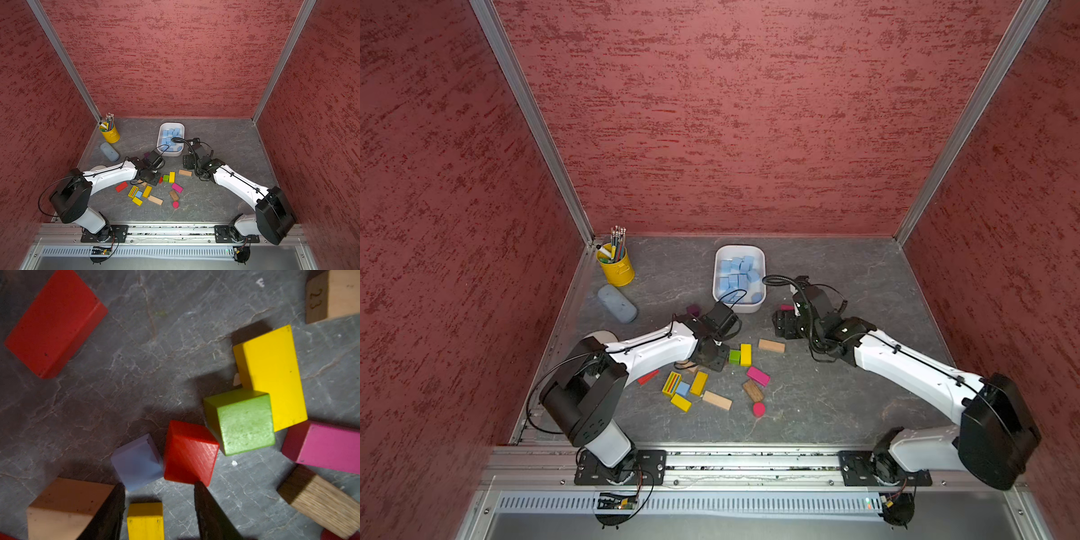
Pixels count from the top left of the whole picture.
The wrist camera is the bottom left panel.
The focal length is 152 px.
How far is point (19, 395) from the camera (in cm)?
11.5
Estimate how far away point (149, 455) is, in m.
0.107
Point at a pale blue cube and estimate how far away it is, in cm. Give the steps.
Position in the image: (137, 462)
Endpoints: (128, 443), (148, 483)
Apparent size = √((148 - 128)² + (483 - 443)²) = 45 px
True size ≈ 3.1 cm
Depth = focal length · true size / apparent size = 152 · 3.1 / 45 = 10.5 cm
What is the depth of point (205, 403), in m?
0.109
